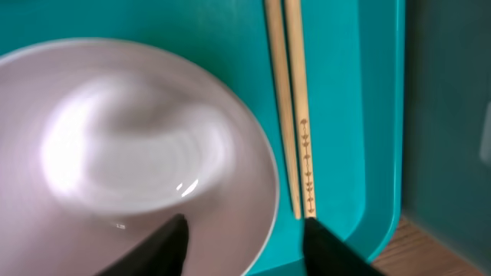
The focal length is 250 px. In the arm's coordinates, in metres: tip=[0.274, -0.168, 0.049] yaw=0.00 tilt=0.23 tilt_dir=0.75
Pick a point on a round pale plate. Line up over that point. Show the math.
Round pale plate: at (57, 242)
Going straight down, the gripper lands at: (231, 178)
Offset right in the image ~ -0.086 m
Offset up in the image ~ -0.023 m
Image right, in the arm's axes = (cos(yaw), sin(yaw)) = (cos(0.00), sin(0.00)) = (1.000, 0.000)
Image up, in the arm's axes = (-sin(yaw), cos(yaw)) = (0.000, 1.000)
Move = offset right * image right + offset up * image up = -0.086 * (1.000, 0.000) + (-0.023) * (0.000, 1.000) = (-0.086, -0.023) m
Goal = tip + move = (0.274, -0.168) + (-0.086, -0.023) = (0.188, -0.191) m
Distance to move = sqrt((-0.086)**2 + (-0.023)**2) = 0.089 m
Lined up before the move (within 0.02 m)? 0.089 >= 0.02, so no
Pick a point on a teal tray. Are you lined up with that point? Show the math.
Teal tray: at (210, 31)
Going straight down, the gripper lands at: (231, 178)
Offset right in the image ~ -0.009 m
Offset up in the image ~ 0.074 m
Image right, in the arm's axes = (cos(yaw), sin(yaw)) = (cos(0.00), sin(0.00)) = (1.000, 0.000)
Image up, in the arm's axes = (-sin(yaw), cos(yaw)) = (0.000, 1.000)
Move = offset right * image right + offset up * image up = -0.009 * (1.000, 0.000) + 0.074 * (0.000, 1.000) = (-0.009, 0.074) m
Goal = tip + move = (0.274, -0.168) + (-0.009, 0.074) = (0.265, -0.094) m
Distance to move = sqrt((-0.009)**2 + 0.074**2) = 0.075 m
Lined up (within 0.02 m)? 0.075 >= 0.02, so no
